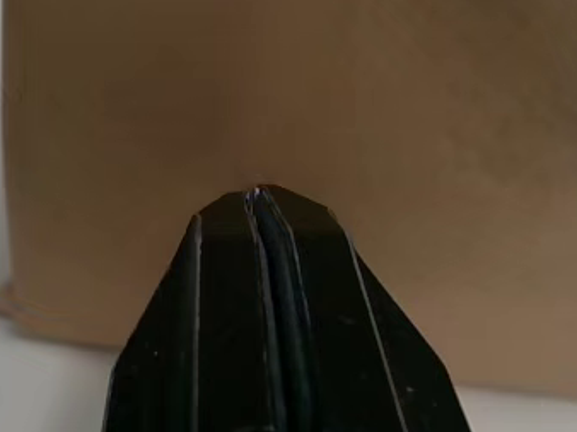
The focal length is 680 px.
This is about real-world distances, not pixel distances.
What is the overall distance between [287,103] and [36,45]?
34 mm

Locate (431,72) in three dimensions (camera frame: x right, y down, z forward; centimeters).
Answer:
(1.8, -1.8, 8.5)

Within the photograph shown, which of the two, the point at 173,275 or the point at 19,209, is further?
the point at 19,209

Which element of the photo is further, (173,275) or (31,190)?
(31,190)

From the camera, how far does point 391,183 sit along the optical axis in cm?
9.7

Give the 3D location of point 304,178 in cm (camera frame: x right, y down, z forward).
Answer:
(0.2, -0.5, 9.6)

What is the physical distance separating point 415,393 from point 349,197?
0.04 metres

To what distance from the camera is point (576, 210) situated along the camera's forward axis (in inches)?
3.92

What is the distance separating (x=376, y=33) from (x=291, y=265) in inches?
1.21

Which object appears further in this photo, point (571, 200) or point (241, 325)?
point (571, 200)

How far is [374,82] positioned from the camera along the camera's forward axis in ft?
0.28

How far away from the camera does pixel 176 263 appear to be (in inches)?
2.90

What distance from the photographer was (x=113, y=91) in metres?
0.09

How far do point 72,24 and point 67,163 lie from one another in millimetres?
22

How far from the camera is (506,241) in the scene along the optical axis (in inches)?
4.10

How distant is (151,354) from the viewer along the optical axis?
65mm

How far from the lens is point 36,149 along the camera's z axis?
0.09 metres

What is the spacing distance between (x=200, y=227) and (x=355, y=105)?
0.03 m

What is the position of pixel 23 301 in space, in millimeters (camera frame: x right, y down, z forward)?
(-51, 17, 127)

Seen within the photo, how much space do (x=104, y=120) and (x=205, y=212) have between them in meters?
0.02

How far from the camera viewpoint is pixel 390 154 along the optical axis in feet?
0.31
